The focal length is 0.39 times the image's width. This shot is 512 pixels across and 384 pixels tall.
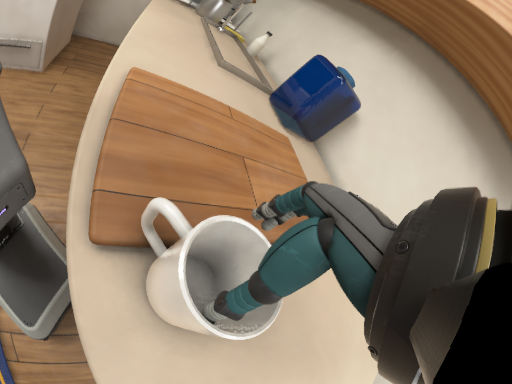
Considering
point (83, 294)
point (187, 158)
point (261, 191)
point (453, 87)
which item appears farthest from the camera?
point (453, 87)

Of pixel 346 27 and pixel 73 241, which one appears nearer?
pixel 73 241

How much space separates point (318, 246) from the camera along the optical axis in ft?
0.235

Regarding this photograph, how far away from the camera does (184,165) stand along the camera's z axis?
0.235 m

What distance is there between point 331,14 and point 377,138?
771 mm

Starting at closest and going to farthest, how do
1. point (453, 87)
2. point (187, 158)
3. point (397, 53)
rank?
point (187, 158) < point (453, 87) < point (397, 53)

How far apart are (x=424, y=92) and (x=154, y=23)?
940mm

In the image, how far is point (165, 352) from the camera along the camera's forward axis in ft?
0.413

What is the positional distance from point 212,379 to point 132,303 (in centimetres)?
11.3

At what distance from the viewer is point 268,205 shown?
0.155 metres

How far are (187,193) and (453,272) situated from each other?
0.752 ft

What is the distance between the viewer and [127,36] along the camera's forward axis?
294mm

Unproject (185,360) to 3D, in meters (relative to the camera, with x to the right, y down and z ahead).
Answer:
(-0.067, 0.161, 0.132)

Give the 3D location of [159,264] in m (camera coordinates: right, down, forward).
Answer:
(-0.073, 0.055, 0.131)

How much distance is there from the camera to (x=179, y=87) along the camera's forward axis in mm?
306

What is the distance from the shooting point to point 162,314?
128 mm

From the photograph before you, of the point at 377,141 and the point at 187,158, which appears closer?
the point at 187,158

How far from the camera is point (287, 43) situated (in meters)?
0.903

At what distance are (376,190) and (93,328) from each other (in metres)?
0.747

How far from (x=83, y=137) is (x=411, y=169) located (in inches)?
31.09

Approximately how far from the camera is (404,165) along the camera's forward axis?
0.524m

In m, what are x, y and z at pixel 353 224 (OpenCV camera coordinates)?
(0.035, 0.012, 0.064)
